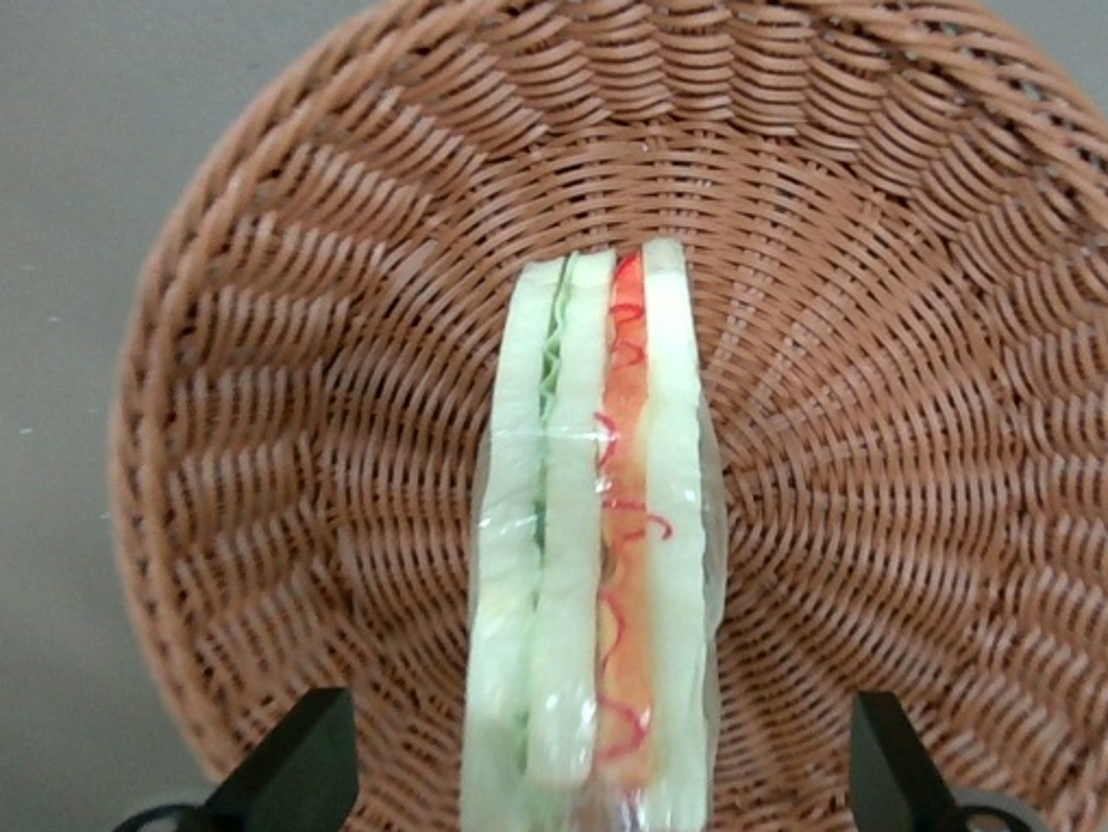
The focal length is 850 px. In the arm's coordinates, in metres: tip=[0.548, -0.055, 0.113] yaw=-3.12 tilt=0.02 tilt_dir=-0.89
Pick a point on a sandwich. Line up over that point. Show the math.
Sandwich: pixel (591, 556)
Where the gripper would land: (609, 704)
Offset right in the picture ≈ -0.005 m
Offset up in the picture ≈ 0.024 m
Picture right, in the arm's axes = (cos(yaw), sin(yaw)) = (cos(-3.12), sin(-3.12)) = (-1.000, -0.022)
Picture up, in the arm's axes = (-sin(yaw), cos(yaw)) = (0.022, -1.000)
Move = offset right * picture right + offset up * picture up = -0.005 * (-1.000, -0.022) + 0.024 * (0.022, -1.000) = (0.006, -0.024) m
Goal = tip + move = (0.548, -0.055) + (0.006, -0.024) = (0.554, -0.079) m
Distance to move = sqrt(0.006^2 + (-0.024)^2) = 0.025 m
Lined up before moving (within 0.02 m)? 0.025 >= 0.02, so no
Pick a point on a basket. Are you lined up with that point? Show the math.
Basket: pixel (950, 336)
Where the gripper would land: (609, 704)
Offset right in the picture ≈ 0.094 m
Offset up in the picture ≈ 0.066 m
Picture right, in the arm's axes = (cos(yaw), sin(yaw)) = (cos(-3.12), sin(-3.12)) = (-1.000, -0.022)
Picture up, in the arm's axes = (-sin(yaw), cos(yaw)) = (0.022, -1.000)
Move = offset right * picture right + offset up * picture up = 0.094 * (-1.000, -0.022) + 0.066 * (0.022, -1.000) = (-0.093, -0.068) m
Goal = tip + move = (0.548, -0.055) + (-0.093, -0.068) = (0.455, -0.123) m
Distance to move = sqrt((-0.093)^2 + (-0.068)^2) = 0.115 m
Lined up (within 0.02 m)? 0.115 >= 0.02, so no
